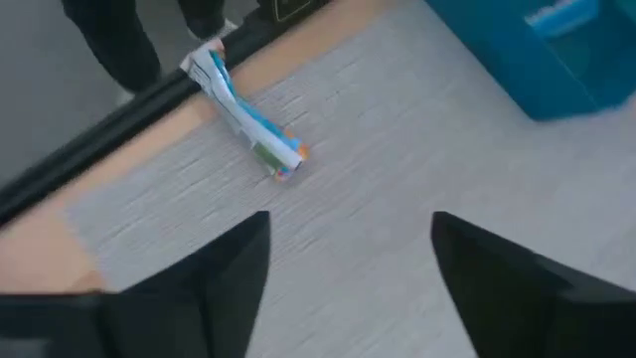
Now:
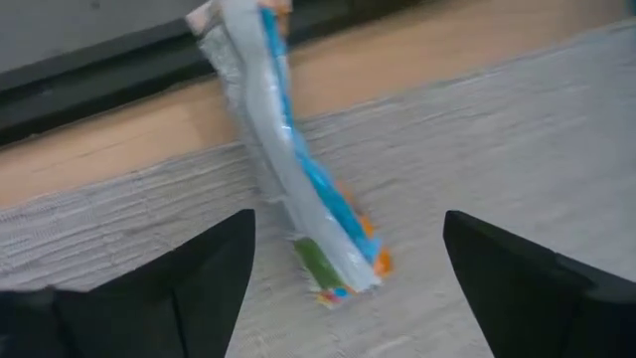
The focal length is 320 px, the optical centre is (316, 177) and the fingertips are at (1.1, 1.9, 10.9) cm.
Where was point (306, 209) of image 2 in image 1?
[252, 128]
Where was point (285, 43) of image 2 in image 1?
[224, 61]
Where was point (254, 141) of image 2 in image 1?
[222, 107]
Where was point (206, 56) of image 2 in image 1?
[193, 79]
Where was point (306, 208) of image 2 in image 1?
[252, 128]
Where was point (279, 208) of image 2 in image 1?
[241, 135]
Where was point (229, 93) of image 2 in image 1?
[207, 91]
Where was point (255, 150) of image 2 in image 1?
[224, 111]
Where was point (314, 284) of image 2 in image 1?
[271, 170]
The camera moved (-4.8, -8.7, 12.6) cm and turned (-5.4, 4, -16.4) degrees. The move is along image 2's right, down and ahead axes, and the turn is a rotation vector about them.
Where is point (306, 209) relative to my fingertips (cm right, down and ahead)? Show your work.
Match in image 1: (252, 128)
Lens distortion: small
Corrected for the turn = (252, 128) rotated by (5.4, -4, 16.4) degrees = (249, 76)
Parallax in y = 76 − 209 = -133 px
Pixels from centre = 76 − 177 = -101 px
Depth = (focal length × move down − pixels from centre × move ahead) ÷ parallax = (320 × (-8.7) − (-101) × 12.6) ÷ (-133) = (-2784 − (-1272.6)) ÷ (-133) = -1511.4 ÷ (-133) = 11.4 cm
Right of the camera = (x − centre x) × depth ÷ focal length = (306 − 316) × 11.4 ÷ 320 = -0.4 cm
Down from the camera = (y − centre y) × depth ÷ focal length = (209 − 177) × 11.4 ÷ 320 = 1.1 cm
From the fingertips = (right, down, depth) − fingertips = (-0.4, 1.1, 11.4) − (1.1, 1.9, 10.9) = (-1.5, -0.8, 0.5) cm
If I closed now, would that point be between the fingertips? maybe
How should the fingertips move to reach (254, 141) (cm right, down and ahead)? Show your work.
Match in image 1: (222, 107)
Lens distortion: small
Corrected for the turn = (222, 107) rotated by (5.4, -4, 16.4) degrees = (224, 45)
Parallax in y = 45 − 141 = -96 px
Pixels from centre = 45 − 177 = -132 px
Depth = (focal length × move down − pixels from centre × move ahead) ÷ parallax = (320 × (-8.7) − (-132) × 12.6) ÷ (-96) = (-2784 − (-1663.2)) ÷ (-96) = -1120.8 ÷ (-96) = 11.7 cm
Right of the camera = (x − centre x) × depth ÷ focal length = (254 − 316) × 11.7 ÷ 320 = -2.3 cm
Down from the camera = (y − centre y) × depth ÷ focal length = (141 − 177) × 11.7 ÷ 320 = -1.3 cm
From the fingertips = (right, down, depth) − fingertips = (-2.3, -1.3, 11.7) − (1.1, 1.9, 10.9) = (-3.4, -3.2, 0.8) cm
If I closed now, would that point be between the fingertips? no
